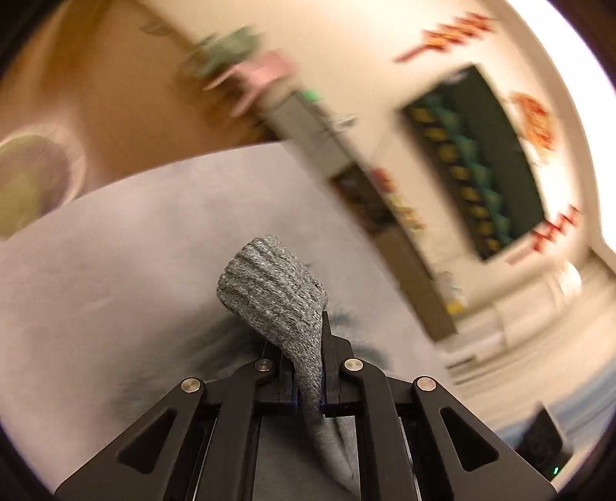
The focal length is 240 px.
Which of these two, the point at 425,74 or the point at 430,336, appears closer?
the point at 425,74

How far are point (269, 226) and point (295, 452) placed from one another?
30.1cm

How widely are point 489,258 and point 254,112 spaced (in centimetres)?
225.3

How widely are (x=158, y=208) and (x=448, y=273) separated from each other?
216.7cm

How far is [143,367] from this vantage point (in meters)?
0.141

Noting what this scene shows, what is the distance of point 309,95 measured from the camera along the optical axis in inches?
50.99

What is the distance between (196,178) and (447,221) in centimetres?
189.7

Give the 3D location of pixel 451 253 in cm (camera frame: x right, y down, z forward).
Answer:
(125.2, -2.7, 177.4)

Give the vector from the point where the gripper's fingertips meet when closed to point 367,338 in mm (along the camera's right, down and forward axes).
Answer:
(115, 116, 284)

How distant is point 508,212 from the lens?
1342 mm

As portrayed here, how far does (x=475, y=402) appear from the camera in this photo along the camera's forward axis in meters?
1.415

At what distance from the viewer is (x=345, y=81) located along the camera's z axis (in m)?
1.373

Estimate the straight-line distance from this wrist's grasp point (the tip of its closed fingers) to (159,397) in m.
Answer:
0.136

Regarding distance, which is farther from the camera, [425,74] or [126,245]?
[425,74]

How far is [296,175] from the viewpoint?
0.519 meters

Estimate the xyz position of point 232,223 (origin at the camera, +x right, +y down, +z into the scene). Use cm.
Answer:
(-9.3, -4.3, 29.8)

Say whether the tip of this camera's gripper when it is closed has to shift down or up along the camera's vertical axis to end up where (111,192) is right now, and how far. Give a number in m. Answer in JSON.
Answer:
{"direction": "up", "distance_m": 0.099}

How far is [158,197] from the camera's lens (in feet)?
0.730

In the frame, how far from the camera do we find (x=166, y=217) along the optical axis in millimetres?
223

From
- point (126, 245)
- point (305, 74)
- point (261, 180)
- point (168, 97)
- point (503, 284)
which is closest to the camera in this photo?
point (126, 245)

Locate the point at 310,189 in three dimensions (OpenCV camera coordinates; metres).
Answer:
(0.013, -0.153, 0.538)

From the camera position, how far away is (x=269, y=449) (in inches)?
6.84

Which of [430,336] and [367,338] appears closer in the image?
[367,338]

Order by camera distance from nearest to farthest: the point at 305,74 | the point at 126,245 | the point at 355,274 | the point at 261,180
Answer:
1. the point at 126,245
2. the point at 261,180
3. the point at 355,274
4. the point at 305,74

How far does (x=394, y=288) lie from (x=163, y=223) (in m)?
0.616

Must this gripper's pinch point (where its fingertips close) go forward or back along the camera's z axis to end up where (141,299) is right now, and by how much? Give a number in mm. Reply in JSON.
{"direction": "forward", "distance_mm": 37}

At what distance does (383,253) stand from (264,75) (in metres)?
1.610
